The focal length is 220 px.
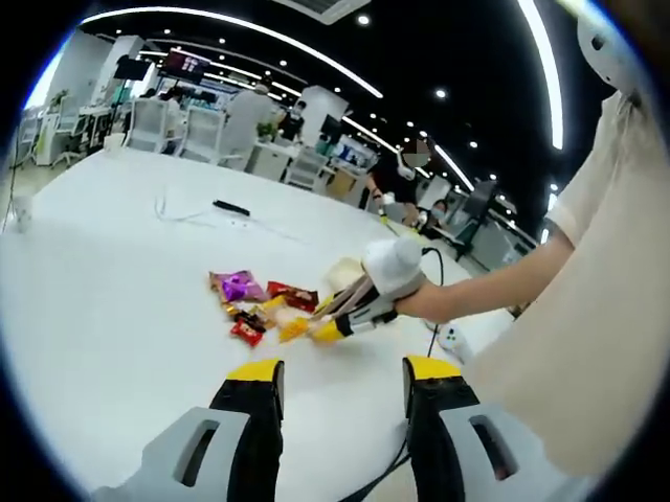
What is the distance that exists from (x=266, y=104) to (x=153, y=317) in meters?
2.322

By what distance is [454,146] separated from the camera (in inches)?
171.53

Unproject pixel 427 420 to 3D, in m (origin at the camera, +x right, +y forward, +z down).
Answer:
(0.031, 0.056, 0.057)

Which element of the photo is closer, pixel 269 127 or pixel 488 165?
pixel 269 127

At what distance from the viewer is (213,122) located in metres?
1.245

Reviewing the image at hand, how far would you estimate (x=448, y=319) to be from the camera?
0.290m

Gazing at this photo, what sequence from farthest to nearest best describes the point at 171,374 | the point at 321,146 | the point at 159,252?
the point at 321,146, the point at 159,252, the point at 171,374

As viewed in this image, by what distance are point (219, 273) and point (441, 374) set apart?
385 millimetres

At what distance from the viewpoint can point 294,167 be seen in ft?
9.369

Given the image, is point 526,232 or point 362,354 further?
point 526,232

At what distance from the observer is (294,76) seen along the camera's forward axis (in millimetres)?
4091

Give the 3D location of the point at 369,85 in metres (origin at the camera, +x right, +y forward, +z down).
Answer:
(0.573, 3.280, -3.243)

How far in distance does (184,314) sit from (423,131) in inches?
230.87

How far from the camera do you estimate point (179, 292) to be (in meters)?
0.277

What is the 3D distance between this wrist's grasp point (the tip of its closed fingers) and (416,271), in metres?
0.176

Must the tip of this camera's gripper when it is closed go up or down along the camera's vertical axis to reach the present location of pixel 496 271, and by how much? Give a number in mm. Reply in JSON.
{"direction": "up", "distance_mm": 27}

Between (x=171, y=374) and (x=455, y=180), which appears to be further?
(x=455, y=180)

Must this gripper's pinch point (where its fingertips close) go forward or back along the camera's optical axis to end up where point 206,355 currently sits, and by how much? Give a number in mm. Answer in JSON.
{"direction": "forward", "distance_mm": 101}

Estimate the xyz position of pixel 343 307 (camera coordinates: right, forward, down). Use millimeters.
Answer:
(7, 321, 77)

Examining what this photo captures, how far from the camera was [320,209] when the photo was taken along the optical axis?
1.018m

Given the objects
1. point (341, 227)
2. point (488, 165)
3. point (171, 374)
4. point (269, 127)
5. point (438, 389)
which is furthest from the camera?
point (488, 165)

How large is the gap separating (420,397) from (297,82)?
21.027 feet

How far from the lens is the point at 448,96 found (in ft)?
9.046

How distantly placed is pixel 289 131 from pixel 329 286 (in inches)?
155.08

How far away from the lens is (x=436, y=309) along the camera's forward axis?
284mm

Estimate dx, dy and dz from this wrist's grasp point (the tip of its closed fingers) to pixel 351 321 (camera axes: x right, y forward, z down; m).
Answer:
(0.020, 0.181, 0.043)

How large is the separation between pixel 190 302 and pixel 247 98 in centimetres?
220.1
